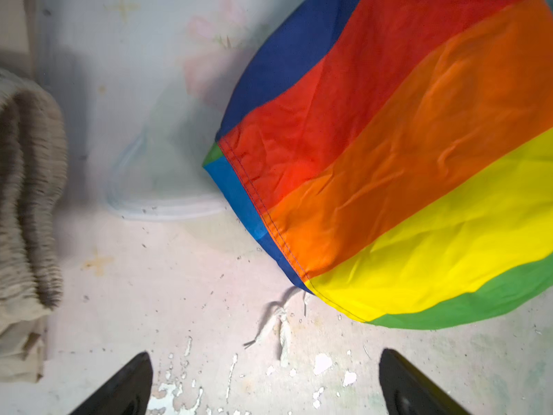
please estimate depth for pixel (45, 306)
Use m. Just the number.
0.140
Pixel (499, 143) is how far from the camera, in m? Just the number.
0.130
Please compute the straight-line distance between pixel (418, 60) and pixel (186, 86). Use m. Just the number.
0.190
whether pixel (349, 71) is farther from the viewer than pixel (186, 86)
No.
